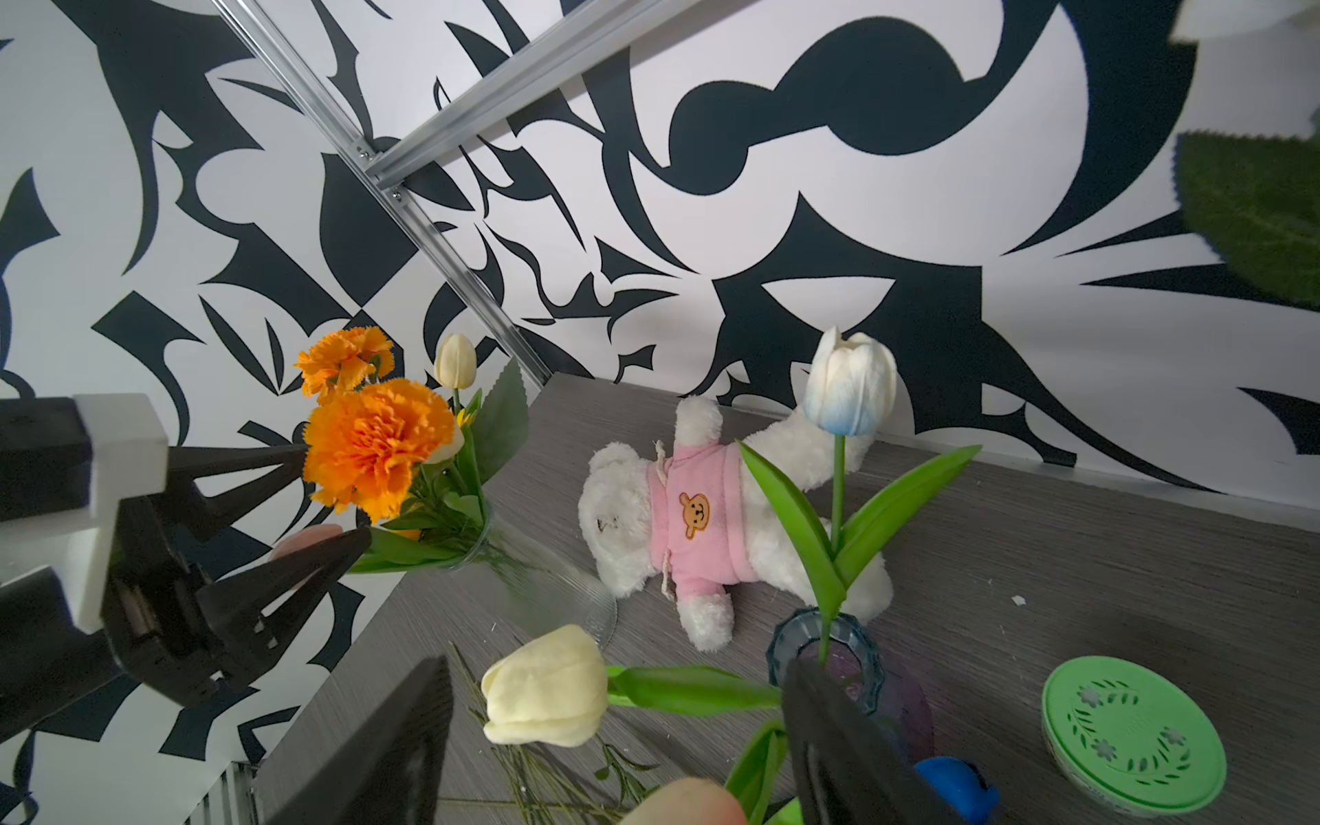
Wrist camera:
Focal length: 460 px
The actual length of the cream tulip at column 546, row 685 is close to 4cm.
